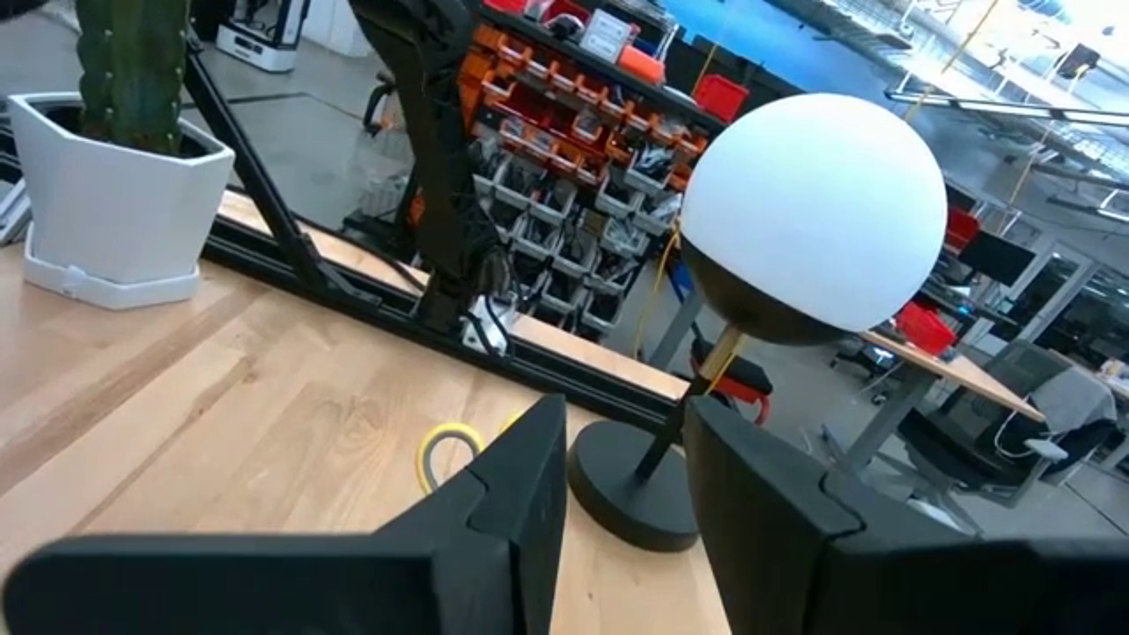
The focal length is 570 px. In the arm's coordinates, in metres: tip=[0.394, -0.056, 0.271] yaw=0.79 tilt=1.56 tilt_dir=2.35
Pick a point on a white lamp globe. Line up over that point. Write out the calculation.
White lamp globe: at (817, 203)
Going straight down, the gripper lands: below the image
Gap right in the image ≈ 0.155 m
Gap up in the image ≈ 0.304 m
Image right, in the arm's axes = (cos(yaw), sin(yaw)) = (cos(0.79), sin(0.79)) = (0.704, 0.710)
Image up, in the arm's axes = (-sin(yaw), cos(yaw)) = (-0.710, 0.704)
Move = gap right · image right + gap up · image up = 0.155 · (0.704, 0.710) + 0.304 · (-0.710, 0.704) = (-0.107, 0.324) m
Goal = tip + move = (0.394, -0.056) + (-0.107, 0.324) = (0.287, 0.268) m
Length of the move = √((-0.107)² + 0.324²) = 0.341 m
Lined up to begin with (within 0.02 m)? 0.341 ≥ 0.02, so no
